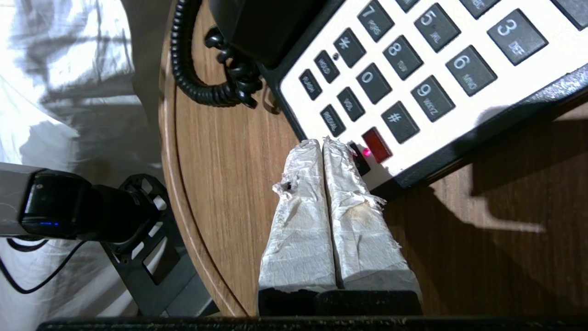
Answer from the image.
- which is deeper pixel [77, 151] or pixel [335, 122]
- Pixel [77, 151].
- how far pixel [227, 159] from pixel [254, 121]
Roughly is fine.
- 4 cm.
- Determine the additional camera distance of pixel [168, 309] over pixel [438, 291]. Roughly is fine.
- 28 cm.
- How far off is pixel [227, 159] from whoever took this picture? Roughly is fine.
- 25 cm.
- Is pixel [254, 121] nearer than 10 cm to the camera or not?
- No.
